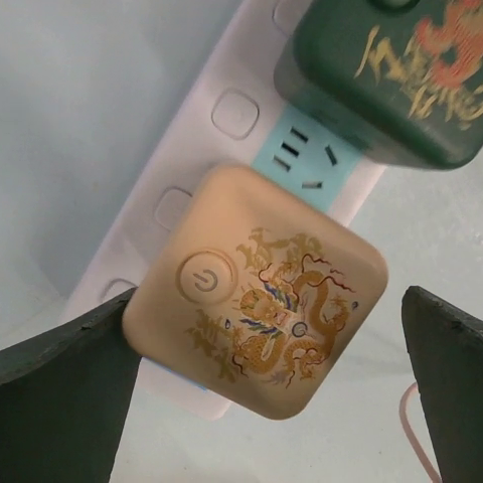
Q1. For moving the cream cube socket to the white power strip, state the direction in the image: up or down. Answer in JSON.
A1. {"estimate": "up"}

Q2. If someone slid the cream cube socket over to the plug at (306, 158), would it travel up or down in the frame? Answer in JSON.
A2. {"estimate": "up"}

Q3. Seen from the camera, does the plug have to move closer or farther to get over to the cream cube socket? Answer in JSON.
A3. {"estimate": "closer"}

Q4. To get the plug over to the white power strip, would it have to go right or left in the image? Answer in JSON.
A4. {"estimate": "left"}

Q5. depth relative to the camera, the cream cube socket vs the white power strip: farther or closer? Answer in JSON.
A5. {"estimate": "closer"}

